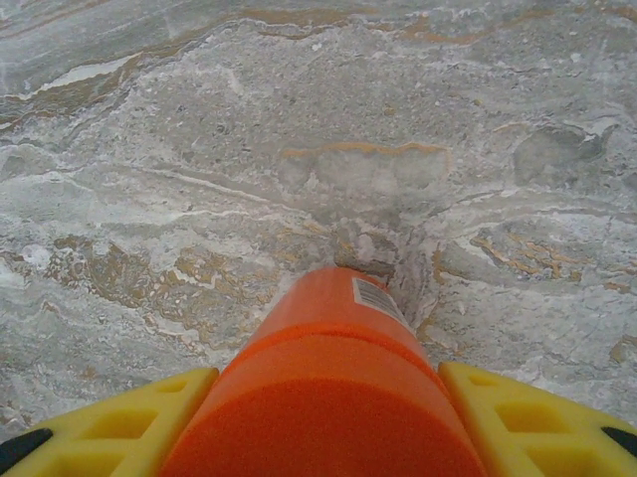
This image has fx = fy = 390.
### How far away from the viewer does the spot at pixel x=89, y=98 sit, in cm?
About 18.7 cm.

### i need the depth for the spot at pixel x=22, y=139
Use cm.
About 19.6 cm.

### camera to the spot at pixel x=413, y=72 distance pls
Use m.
About 0.154 m.

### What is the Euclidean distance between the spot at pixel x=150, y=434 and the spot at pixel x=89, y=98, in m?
About 0.180 m.

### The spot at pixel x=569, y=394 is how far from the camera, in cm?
About 14.6 cm.

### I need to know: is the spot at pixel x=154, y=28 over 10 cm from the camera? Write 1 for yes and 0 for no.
1

